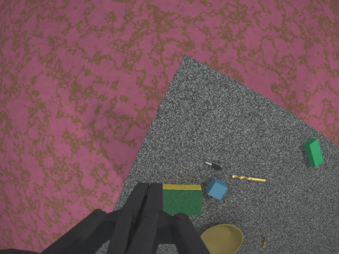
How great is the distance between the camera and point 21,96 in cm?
120.3

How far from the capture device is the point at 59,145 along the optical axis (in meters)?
1.215

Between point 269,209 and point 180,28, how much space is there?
3.649 ft

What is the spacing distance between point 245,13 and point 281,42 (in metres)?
0.324

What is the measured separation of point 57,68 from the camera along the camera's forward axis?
1172 millimetres

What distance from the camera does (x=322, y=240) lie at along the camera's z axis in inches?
17.62

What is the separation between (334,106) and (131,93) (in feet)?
5.000

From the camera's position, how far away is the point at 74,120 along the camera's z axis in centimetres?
119.4

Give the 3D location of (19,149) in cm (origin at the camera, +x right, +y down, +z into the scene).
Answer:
(-124.7, 18.9, 124.0)

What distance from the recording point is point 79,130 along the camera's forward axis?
3.931 feet

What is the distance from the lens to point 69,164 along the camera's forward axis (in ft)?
4.011

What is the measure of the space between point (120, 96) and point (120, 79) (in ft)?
0.356

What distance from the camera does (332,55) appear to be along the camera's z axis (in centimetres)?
106.4

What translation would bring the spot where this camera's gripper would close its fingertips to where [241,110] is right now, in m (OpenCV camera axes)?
(0.185, -0.087, 0.292)

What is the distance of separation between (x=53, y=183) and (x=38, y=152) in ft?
0.879

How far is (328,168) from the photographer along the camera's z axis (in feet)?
1.404

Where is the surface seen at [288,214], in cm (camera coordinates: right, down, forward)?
(34.5, 25.8, 44.4)

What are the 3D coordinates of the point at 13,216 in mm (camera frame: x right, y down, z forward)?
(-1574, 896, 1311)

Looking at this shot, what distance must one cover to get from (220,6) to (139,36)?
58.6cm
